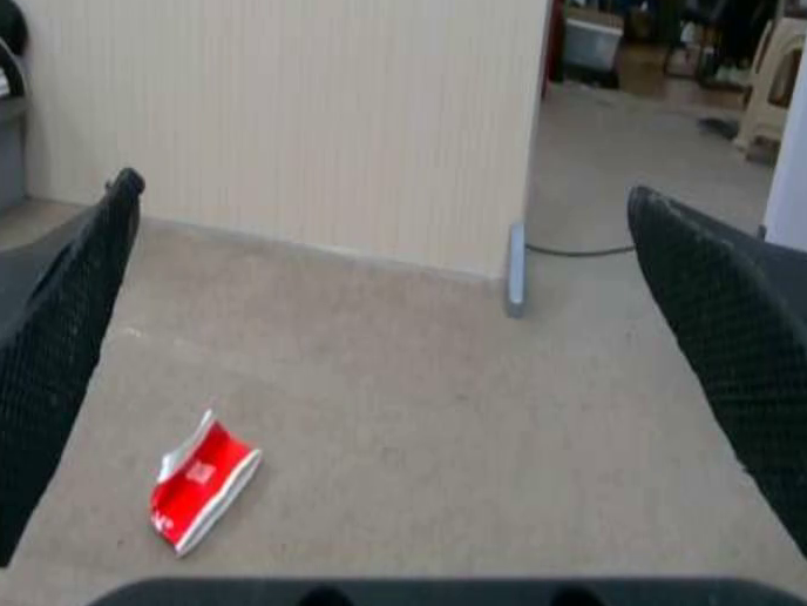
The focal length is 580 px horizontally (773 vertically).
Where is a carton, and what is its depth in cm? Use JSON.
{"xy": [203, 484], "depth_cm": 71.8}
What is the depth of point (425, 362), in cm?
104.6
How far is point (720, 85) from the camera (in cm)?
460.9
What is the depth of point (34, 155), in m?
1.457
